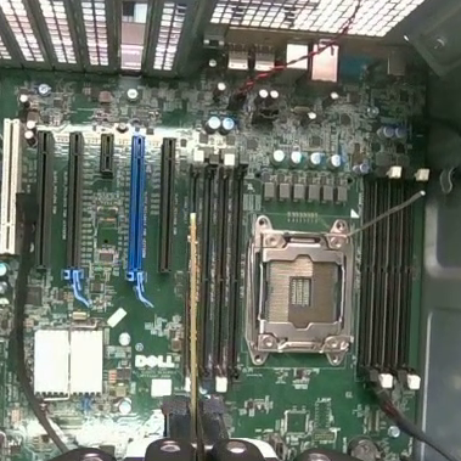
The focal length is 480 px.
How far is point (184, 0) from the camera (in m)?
0.230
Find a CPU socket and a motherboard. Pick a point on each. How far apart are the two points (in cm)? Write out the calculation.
CPU socket: pixel (298, 271), depth: about 33.3 cm
Motherboard: pixel (274, 168), depth: about 33.2 cm
Difference in the image plane: about 7.4 cm
Depth difference = 33.3 - 33.2 = 0.1 cm
Distance = sqrt(difference in the image plane^2 + depth difference^2) = sqrt(7.4^2 + 0.1^2) = 7.4 cm
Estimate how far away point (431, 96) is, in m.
0.340
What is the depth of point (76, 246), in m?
0.318
